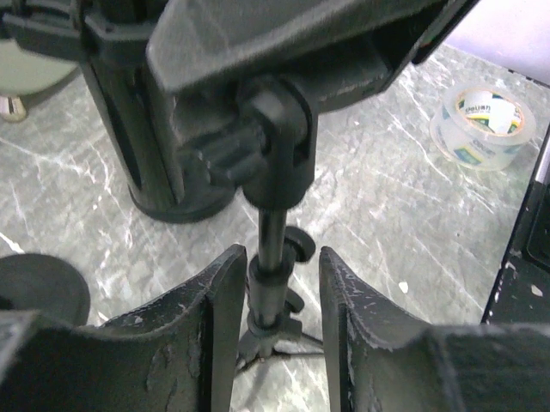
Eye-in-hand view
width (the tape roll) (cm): 10
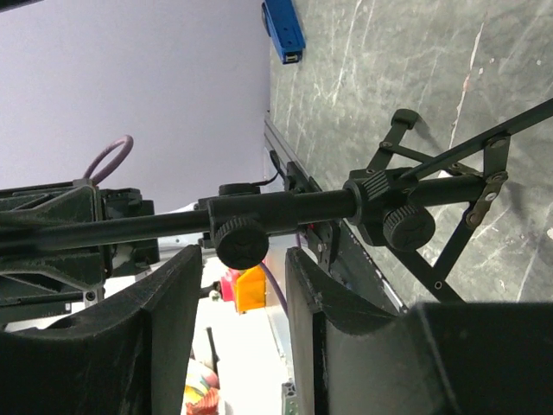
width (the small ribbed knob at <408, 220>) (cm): 2
